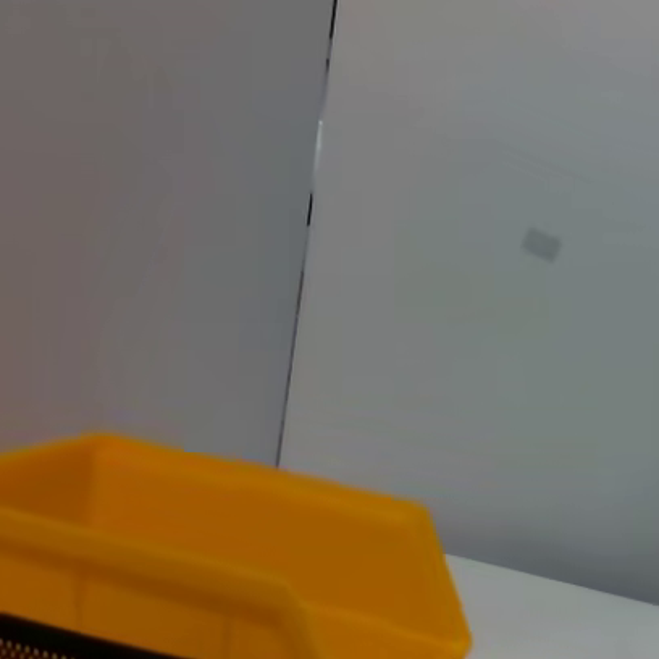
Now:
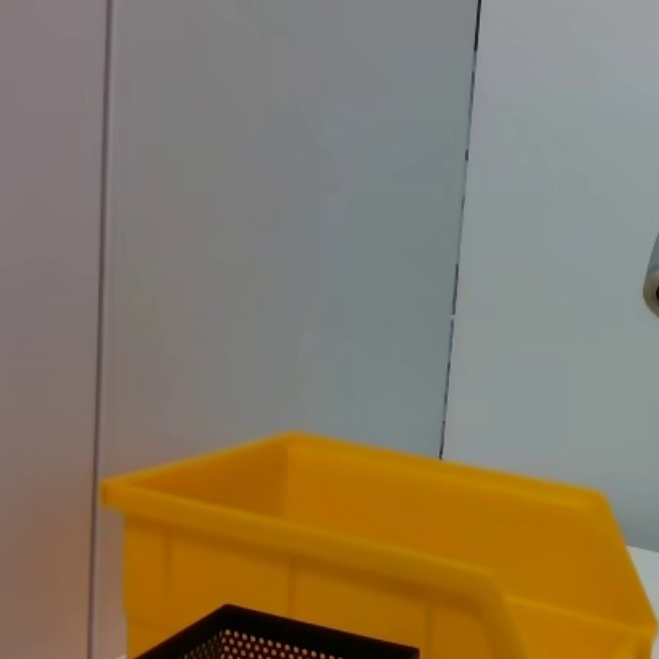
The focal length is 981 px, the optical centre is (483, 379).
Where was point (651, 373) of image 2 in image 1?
[492, 390]
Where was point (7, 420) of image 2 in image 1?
out of view
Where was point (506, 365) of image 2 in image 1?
[347, 375]
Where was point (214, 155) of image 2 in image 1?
[32, 136]
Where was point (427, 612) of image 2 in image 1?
[224, 625]
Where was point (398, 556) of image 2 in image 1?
[196, 565]
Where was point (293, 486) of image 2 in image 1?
[100, 491]
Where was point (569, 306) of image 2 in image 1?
[414, 319]
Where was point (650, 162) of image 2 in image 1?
[498, 182]
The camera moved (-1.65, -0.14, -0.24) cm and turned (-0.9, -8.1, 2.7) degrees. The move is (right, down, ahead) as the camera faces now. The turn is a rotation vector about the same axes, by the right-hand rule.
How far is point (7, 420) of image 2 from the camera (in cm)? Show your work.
Match in image 1: out of view, so can't triangulate
Depth by eye ≈ 44.8 cm
